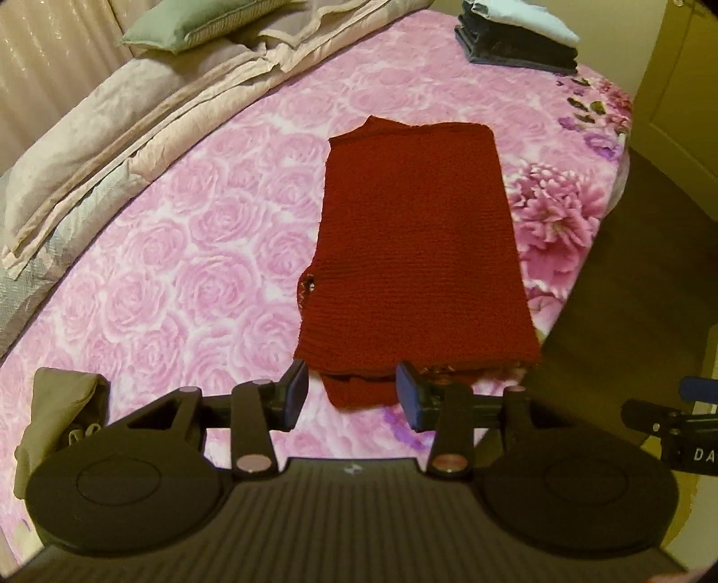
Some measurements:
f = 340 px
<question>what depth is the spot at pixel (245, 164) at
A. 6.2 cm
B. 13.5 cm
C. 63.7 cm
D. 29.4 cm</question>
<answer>C</answer>
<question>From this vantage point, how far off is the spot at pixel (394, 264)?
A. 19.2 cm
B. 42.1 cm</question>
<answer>B</answer>
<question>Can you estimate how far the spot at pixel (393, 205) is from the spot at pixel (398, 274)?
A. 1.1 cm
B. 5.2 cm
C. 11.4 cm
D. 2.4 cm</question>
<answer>C</answer>
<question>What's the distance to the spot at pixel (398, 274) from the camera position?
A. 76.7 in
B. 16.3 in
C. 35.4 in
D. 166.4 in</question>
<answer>B</answer>
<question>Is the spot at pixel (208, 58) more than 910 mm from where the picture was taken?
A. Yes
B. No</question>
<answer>B</answer>
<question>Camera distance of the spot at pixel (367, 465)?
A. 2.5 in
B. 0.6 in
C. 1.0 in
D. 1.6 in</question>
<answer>A</answer>
